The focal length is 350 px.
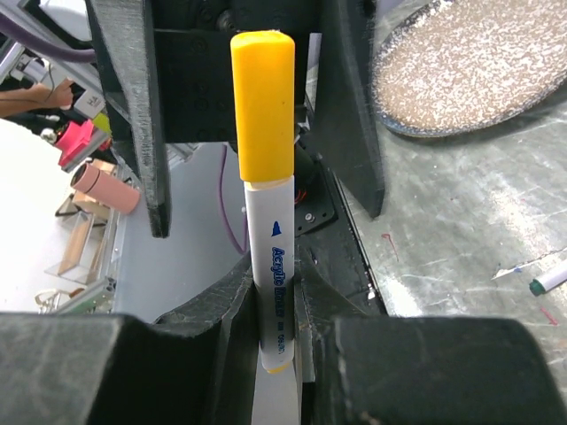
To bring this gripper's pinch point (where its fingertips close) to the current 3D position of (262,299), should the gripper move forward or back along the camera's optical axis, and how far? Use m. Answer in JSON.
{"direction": "back", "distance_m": 0.039}

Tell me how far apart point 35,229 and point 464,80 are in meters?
2.598

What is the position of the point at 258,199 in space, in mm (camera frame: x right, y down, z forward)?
(-8, -3, 92)

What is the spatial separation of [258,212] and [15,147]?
9.579ft

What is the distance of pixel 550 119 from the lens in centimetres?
36.5

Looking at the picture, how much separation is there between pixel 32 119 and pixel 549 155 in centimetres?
145.0

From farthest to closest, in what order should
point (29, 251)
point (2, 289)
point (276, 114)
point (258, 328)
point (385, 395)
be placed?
point (29, 251), point (2, 289), point (258, 328), point (276, 114), point (385, 395)

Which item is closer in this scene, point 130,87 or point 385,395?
point 385,395

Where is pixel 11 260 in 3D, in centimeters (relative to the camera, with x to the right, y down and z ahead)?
(-166.7, 29.9, 205.2)

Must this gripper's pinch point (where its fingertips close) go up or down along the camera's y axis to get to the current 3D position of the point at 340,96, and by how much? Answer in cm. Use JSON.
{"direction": "up", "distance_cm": 6.3}

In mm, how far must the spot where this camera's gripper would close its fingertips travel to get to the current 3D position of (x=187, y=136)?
71

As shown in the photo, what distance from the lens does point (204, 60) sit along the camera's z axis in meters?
0.150

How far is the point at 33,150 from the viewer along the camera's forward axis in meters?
2.382

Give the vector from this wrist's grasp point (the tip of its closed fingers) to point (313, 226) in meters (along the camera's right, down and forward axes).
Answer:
(0.036, 0.003, 0.325)

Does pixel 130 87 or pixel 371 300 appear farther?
pixel 371 300

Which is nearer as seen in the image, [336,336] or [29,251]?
[336,336]

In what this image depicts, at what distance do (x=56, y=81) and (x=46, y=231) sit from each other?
6.207 feet

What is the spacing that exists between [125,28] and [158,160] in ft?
0.147

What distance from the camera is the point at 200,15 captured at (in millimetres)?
146

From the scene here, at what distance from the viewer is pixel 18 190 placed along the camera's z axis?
2229 mm

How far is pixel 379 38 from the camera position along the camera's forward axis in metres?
0.600

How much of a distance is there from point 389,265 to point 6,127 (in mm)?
2877

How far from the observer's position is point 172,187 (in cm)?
76.5

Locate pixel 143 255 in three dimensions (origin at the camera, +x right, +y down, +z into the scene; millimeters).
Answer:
(-300, 91, 707)

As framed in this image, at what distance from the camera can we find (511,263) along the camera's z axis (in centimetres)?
32.4

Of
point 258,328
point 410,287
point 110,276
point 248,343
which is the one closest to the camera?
point 248,343

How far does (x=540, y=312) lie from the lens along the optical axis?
29.4 cm
